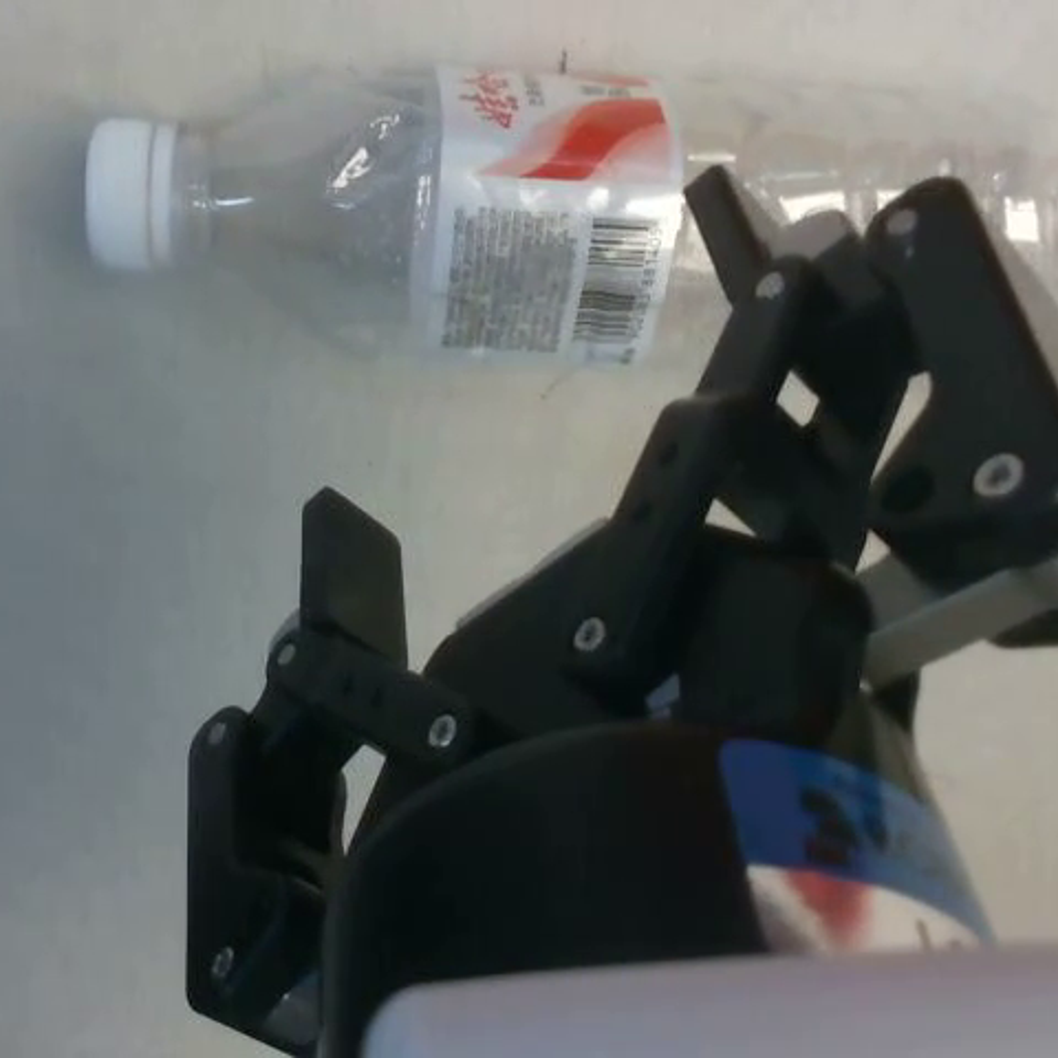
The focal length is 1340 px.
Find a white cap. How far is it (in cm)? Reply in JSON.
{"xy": [128, 153], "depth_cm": 28.2}
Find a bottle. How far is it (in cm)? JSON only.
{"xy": [441, 210], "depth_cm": 26.8}
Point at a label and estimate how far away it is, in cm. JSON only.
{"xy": [560, 208], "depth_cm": 26.7}
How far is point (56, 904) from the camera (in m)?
0.488
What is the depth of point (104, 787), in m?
0.453
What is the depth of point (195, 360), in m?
0.356
